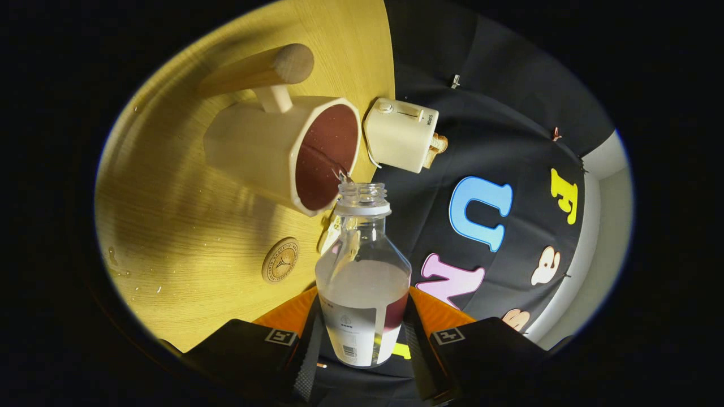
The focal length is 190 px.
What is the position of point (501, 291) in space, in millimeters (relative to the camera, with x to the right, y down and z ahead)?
(614, 422, 603)

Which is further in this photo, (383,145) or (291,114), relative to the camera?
(383,145)

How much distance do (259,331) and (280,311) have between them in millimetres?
32

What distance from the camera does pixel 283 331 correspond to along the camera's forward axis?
2.59 inches

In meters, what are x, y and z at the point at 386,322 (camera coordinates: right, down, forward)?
(0.012, 0.079, 0.095)

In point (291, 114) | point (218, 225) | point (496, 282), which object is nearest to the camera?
point (291, 114)

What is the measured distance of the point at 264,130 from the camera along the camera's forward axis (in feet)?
0.23

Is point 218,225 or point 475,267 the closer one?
point 218,225

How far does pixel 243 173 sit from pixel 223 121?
0.06 meters

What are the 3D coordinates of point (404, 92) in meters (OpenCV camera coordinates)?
(0.203, -0.731, 0.793)

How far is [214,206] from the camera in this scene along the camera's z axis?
0.13 meters

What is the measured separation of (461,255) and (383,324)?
0.68m

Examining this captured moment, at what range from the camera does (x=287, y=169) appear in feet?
0.22

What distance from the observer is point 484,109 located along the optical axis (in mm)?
719

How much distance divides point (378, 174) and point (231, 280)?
26.60 inches

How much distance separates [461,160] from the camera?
2.359 feet

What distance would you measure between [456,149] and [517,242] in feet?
1.86

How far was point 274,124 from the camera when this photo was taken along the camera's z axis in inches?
2.67

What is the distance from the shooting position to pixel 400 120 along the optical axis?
39.5 centimetres

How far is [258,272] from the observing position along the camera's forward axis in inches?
7.66

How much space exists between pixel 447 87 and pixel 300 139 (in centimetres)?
112.2

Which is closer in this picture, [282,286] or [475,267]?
[282,286]

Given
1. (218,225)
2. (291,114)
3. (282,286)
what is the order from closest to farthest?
(291,114) → (218,225) → (282,286)
